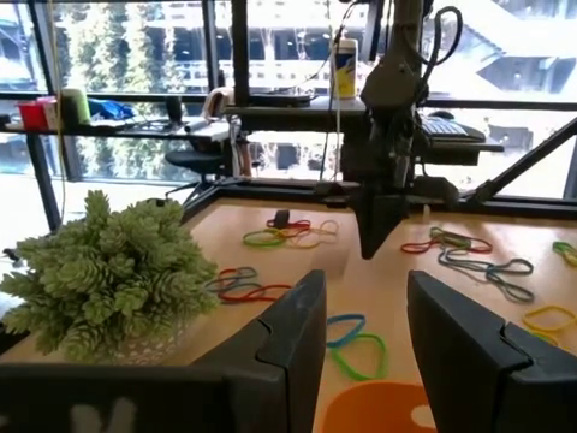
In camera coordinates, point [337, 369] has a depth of 33.8 cm.
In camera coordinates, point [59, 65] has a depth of 312.8 cm.
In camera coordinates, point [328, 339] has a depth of 37.6 cm.
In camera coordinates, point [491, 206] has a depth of 69.7 cm.
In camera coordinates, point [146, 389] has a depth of 3.6 cm.
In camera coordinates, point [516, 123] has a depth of 254.3 cm.
